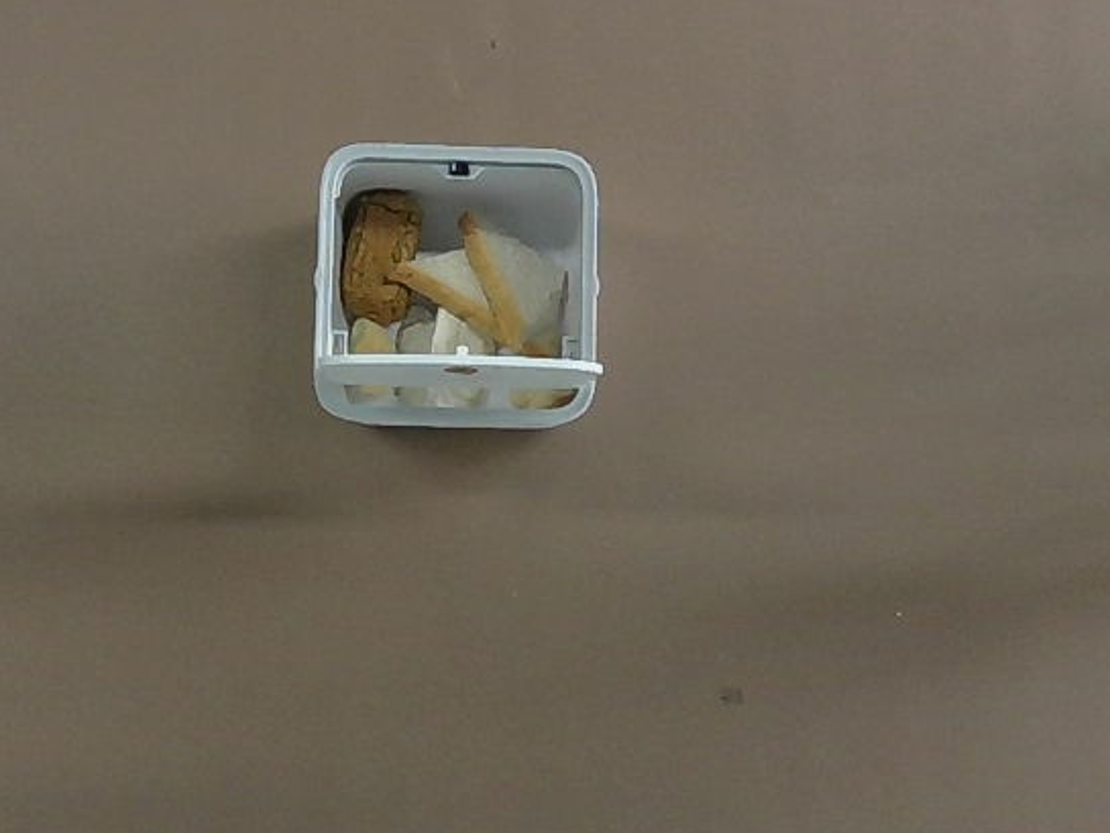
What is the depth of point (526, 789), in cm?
84.2
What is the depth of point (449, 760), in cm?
84.6
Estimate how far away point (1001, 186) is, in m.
0.895
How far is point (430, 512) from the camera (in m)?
0.863
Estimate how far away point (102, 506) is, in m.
0.860
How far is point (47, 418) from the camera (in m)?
0.868
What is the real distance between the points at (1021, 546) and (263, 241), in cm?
50.9
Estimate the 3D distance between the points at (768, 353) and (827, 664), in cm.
19.4
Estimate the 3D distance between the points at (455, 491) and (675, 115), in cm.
27.8
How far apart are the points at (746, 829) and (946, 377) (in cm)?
30.5
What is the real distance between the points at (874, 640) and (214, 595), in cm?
40.5
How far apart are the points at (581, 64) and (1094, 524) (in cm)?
43.0
